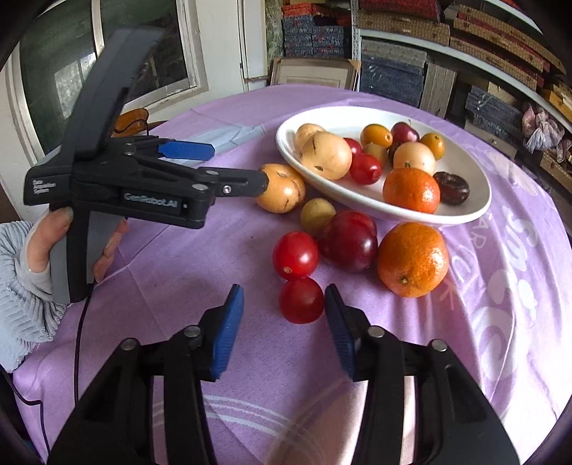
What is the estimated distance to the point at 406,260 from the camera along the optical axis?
0.355 ft

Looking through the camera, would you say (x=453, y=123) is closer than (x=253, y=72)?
Yes

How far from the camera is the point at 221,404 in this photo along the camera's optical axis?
9.3cm

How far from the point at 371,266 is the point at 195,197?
0.394 feet

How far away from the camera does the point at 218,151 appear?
281 mm

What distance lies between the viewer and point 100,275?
132mm

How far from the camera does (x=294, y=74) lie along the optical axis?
1.20m

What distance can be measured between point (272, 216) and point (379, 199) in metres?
0.10

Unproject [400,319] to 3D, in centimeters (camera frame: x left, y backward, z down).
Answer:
(-7.5, -11.9, 5.3)

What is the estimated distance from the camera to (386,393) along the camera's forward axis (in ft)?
0.15

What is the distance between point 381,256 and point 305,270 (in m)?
0.05

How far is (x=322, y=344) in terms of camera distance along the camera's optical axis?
116mm

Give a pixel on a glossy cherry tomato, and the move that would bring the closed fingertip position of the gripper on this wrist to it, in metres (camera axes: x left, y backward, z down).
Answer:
(301, 299), offset (-0.009, 0.015, -0.002)

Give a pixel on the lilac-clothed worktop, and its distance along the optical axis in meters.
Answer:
(178, 286), 0.147 meters

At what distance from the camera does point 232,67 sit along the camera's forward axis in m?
1.14

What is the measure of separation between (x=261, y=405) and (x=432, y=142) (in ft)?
1.02

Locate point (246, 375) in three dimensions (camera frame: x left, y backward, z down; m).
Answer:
(0.021, -0.106, 0.079)

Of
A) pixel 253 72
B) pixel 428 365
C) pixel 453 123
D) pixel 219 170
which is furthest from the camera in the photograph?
pixel 253 72

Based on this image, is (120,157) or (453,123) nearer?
(120,157)

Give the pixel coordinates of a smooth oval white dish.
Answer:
(461, 211)
